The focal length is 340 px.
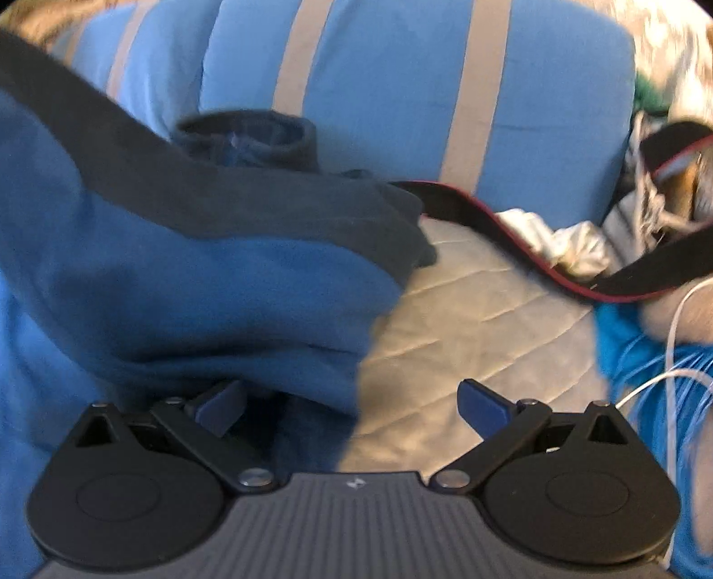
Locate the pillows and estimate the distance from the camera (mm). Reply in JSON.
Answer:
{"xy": [401, 85], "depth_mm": 317}

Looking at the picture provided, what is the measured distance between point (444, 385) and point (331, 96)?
33.0 cm

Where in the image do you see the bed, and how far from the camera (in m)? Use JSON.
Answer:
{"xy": [468, 311], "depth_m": 0.275}

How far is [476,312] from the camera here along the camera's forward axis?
0.28m

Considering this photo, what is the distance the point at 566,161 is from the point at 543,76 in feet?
0.32

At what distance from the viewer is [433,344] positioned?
249 millimetres

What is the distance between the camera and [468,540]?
0.04m

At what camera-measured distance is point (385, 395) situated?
21.5 cm

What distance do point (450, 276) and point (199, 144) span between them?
32.0 cm

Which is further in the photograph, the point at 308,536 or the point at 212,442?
the point at 212,442

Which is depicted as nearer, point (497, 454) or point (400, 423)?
point (497, 454)

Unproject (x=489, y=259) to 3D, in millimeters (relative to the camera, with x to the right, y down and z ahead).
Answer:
(136, -31, 324)

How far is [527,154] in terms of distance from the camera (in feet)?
0.99

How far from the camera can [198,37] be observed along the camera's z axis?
392 mm

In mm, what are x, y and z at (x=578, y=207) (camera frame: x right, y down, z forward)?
(243, -92, 303)

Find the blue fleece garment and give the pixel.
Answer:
(175, 284)

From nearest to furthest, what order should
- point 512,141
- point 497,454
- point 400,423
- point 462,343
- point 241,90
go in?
point 497,454 → point 400,423 → point 462,343 → point 512,141 → point 241,90

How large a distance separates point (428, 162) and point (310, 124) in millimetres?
140

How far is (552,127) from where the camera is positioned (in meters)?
0.28

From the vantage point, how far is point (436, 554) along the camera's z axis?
0.04m
